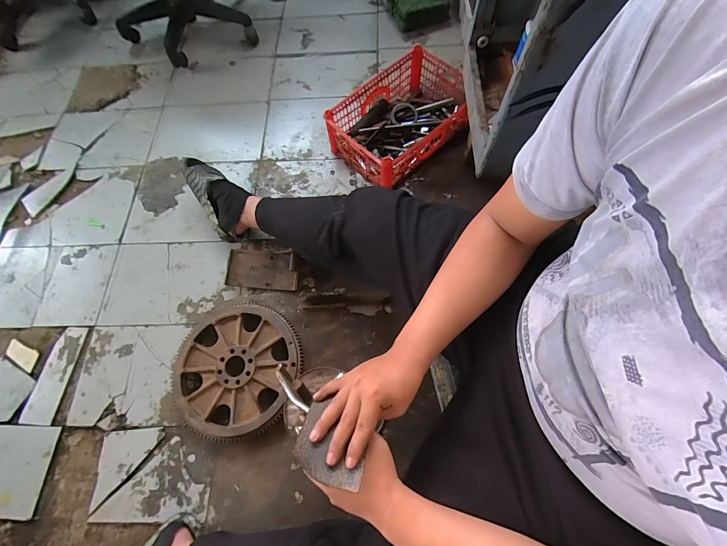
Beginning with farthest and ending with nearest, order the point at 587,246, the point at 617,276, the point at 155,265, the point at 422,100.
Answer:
the point at 422,100 → the point at 155,265 → the point at 587,246 → the point at 617,276

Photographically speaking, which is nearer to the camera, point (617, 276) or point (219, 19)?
point (617, 276)

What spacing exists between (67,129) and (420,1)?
4.028 ft

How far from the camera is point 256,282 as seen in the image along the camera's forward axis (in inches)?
34.14

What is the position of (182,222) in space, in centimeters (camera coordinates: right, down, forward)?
(-53.3, -14.8, 93.9)

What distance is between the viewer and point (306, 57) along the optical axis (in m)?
1.115

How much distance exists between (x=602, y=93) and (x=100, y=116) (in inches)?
54.74

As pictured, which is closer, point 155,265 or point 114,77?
point 155,265

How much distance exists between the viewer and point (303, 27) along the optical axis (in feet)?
3.703

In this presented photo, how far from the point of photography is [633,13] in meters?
0.222

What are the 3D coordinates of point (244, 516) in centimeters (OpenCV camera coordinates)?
(-25.5, 52.3, 68.6)

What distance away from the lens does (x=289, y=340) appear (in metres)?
0.781

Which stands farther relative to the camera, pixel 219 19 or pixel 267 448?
pixel 219 19

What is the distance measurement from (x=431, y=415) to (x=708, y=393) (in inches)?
23.34

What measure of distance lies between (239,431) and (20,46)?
1.561m

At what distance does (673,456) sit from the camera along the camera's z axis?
219 mm

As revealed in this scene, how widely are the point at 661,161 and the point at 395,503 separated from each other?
0.423 metres

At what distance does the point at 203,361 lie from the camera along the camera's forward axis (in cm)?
77.2

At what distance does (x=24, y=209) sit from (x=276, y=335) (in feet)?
2.884

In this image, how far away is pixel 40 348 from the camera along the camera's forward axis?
2.673ft

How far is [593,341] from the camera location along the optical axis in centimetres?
28.6

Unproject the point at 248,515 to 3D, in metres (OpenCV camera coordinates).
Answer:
(-0.249, 0.523, 0.687)

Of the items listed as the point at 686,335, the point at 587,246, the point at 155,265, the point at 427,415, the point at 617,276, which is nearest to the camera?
the point at 686,335
